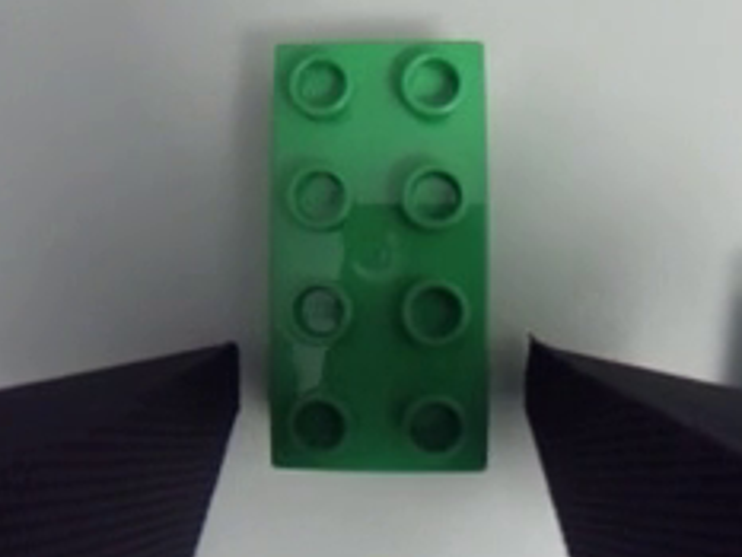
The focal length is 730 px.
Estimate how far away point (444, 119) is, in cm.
10.4
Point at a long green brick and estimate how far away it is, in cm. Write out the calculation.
Position in the image: (380, 243)
Edge pixels: (378, 42), (378, 472)
Size in pixels = 472 - 42 = 430 px
True size ≈ 6.2 cm
Depth = focal length × true size / size in pixels = 730 × 6.2 / 430 = 10.5 cm
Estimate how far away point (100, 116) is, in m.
0.126
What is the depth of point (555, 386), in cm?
9.3
